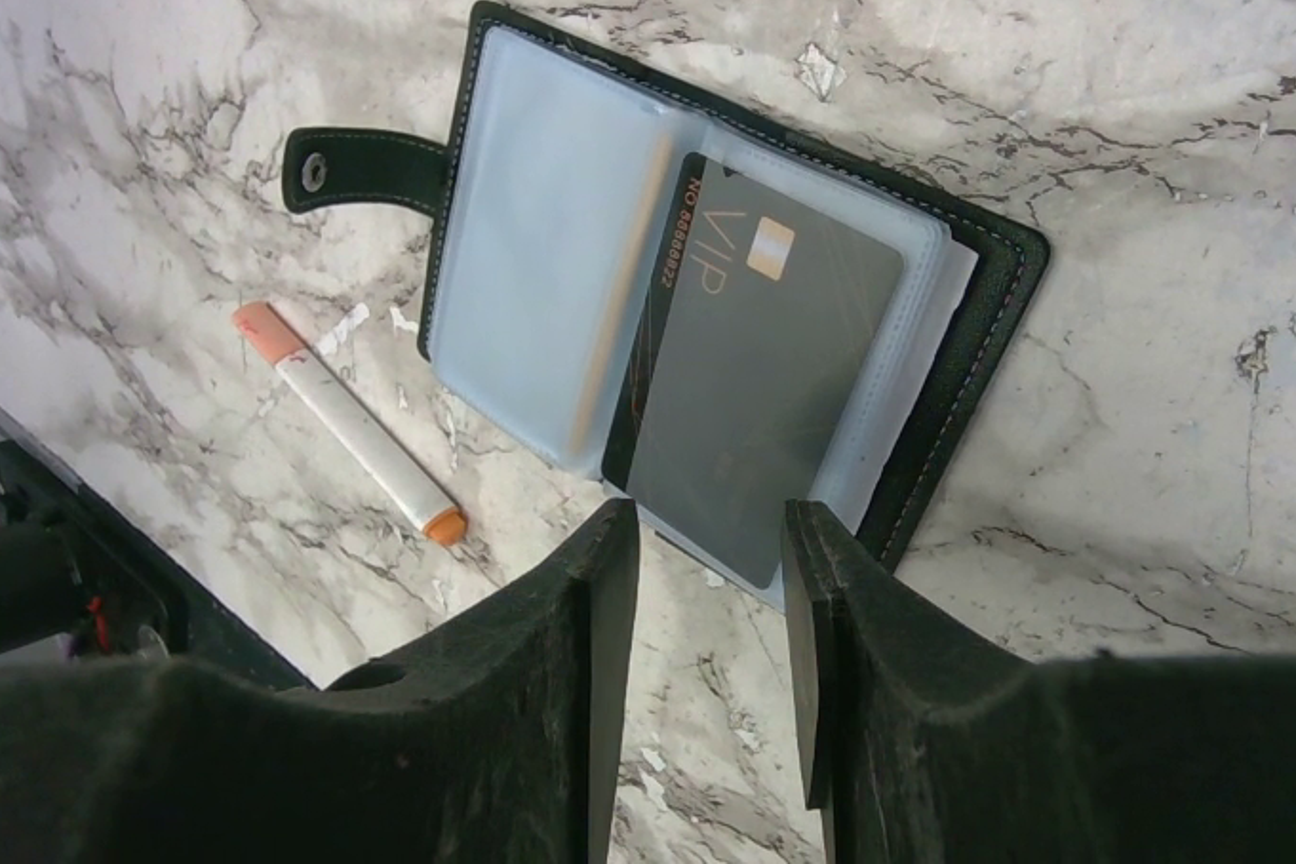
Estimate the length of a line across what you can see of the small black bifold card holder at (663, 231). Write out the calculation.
Real size ≈ 9.9 cm
Opposite edges: (542, 454), (720, 97)
Apparent size = √((720 - 542)² + (454 - 97)²) = 399 px
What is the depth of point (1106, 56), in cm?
14.2
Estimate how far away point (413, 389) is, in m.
0.263
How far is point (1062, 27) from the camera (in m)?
0.145
